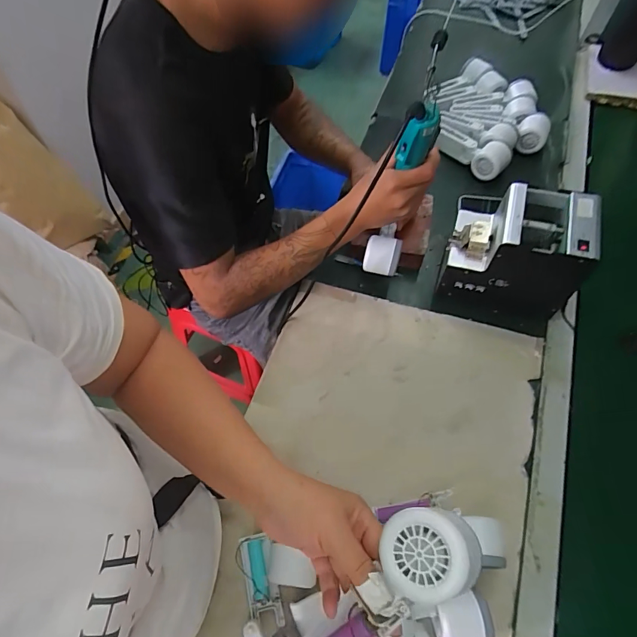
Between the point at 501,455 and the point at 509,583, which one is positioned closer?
the point at 509,583

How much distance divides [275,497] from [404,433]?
34.8 centimetres

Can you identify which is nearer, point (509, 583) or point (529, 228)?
point (509, 583)

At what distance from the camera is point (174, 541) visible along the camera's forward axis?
34.9 centimetres

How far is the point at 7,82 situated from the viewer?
1178mm

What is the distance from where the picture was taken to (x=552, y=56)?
108.4cm

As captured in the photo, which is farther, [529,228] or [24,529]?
[529,228]

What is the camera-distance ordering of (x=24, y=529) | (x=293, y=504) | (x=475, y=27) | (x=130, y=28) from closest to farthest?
(x=24, y=529)
(x=293, y=504)
(x=130, y=28)
(x=475, y=27)

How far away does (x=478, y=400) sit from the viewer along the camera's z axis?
2.033ft

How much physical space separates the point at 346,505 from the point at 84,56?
52.93 inches

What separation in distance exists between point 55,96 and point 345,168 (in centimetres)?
97.4

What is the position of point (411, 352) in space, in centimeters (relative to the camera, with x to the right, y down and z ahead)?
(14.5, 5.8, 66.4)

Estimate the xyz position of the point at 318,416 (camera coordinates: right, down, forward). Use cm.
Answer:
(-0.2, 15.0, 60.6)

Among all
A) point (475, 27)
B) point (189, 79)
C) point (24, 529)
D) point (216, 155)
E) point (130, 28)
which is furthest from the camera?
point (475, 27)

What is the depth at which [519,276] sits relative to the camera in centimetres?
63.6

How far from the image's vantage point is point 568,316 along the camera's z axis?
681 mm

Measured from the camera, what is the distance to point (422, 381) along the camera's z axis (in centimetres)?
63.7

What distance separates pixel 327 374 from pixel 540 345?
0.332 metres

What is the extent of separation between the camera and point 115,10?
47.5 centimetres

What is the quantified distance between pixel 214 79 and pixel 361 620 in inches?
24.13

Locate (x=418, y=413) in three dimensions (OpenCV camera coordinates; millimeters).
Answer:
(146, 145, 610)

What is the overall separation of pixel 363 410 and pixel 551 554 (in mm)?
288

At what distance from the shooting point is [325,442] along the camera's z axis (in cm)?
58.7
